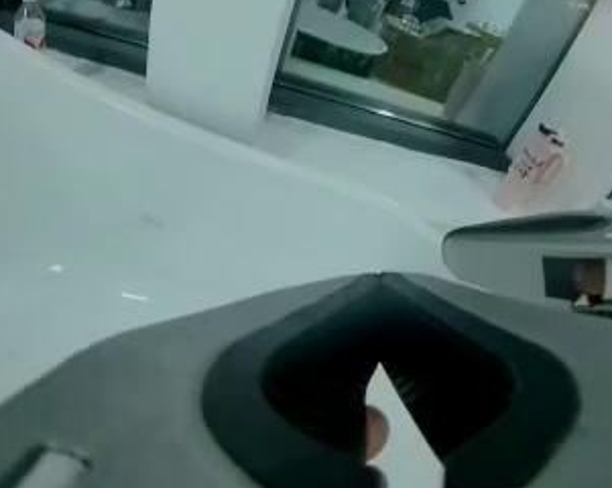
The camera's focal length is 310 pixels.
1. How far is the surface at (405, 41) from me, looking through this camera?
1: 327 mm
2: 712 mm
2
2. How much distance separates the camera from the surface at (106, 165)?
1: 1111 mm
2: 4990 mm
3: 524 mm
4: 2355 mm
3
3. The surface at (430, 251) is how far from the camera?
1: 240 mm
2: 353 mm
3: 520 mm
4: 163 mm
3
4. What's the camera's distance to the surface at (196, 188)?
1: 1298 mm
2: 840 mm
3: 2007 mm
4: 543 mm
4
